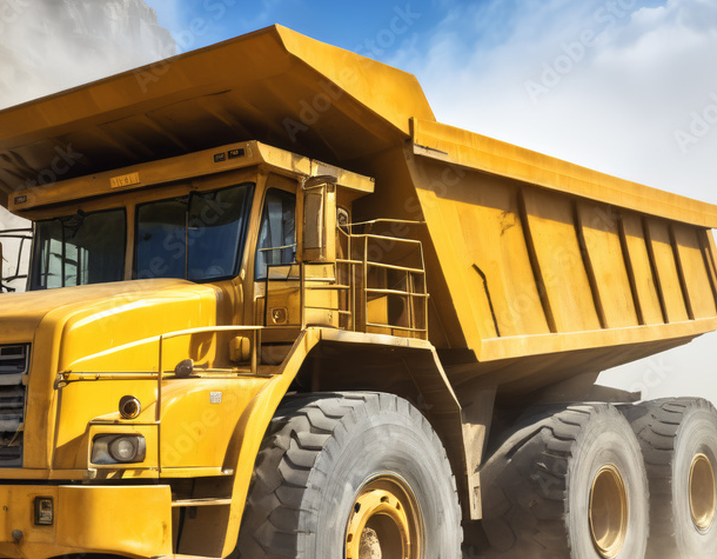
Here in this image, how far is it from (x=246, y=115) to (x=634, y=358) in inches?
231

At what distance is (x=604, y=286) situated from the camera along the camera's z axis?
885cm

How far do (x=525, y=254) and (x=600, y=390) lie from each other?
2.64 metres

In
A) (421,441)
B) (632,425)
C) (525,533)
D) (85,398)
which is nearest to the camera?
(85,398)

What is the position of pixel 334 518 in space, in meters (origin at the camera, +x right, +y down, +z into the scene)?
(-0.13, 1.25, 4.85)

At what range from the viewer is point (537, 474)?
7.25 metres

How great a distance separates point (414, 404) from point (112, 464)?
9.43 feet

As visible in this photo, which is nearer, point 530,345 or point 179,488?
point 179,488

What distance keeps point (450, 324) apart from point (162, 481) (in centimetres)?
281

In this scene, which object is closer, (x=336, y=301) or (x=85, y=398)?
(x=85, y=398)

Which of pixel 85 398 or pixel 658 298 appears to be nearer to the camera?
pixel 85 398

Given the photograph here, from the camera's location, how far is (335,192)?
580 cm

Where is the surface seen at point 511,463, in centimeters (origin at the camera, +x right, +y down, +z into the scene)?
(121, 145, 745)

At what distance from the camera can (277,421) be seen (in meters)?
5.02

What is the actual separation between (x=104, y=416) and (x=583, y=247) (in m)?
5.37

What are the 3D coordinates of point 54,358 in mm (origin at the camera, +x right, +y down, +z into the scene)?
(-1466, 378, 4376)

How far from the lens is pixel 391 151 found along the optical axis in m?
6.45

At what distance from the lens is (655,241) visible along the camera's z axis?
994 cm

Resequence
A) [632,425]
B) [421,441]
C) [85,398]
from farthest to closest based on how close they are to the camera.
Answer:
[632,425] → [421,441] → [85,398]

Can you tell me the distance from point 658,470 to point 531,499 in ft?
7.22

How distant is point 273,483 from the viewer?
15.5ft

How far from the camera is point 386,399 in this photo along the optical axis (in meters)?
5.55

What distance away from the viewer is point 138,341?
4781 millimetres
